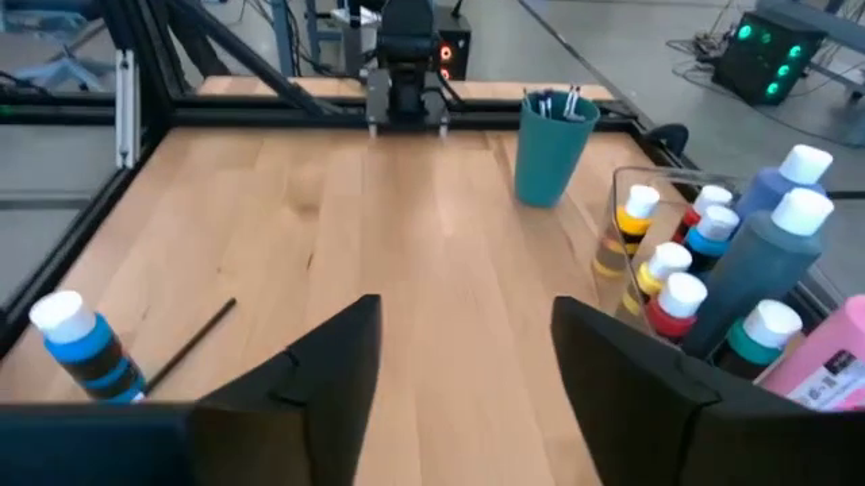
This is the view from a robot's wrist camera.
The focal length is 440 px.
- the pink paint bottle at [818, 377] relative offset (hand frame) (centimeters; positive means right and down and forward): [23.2, 12.1, 13.0]
